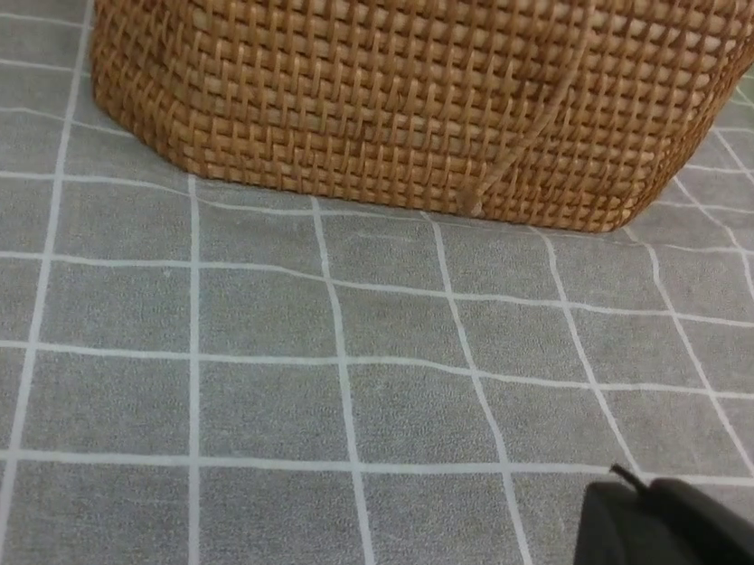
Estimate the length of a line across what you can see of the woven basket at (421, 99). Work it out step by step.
Physical span ≈ 24.5 cm
Edge pixels: (109, 116), (716, 116)
Span in the image = 716 − 109 = 607 px
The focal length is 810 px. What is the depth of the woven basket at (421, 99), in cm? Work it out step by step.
Distance = focal length × physical span / span in the image = 810 × 24.5 / 607 = 32.7 cm
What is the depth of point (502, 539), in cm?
24.4
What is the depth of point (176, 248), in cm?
29.7
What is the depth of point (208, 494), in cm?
22.8
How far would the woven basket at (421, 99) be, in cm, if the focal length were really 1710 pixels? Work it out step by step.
Distance = focal length × physical span / span in the image = 1710 × 24.5 / 607 = 69.0 cm
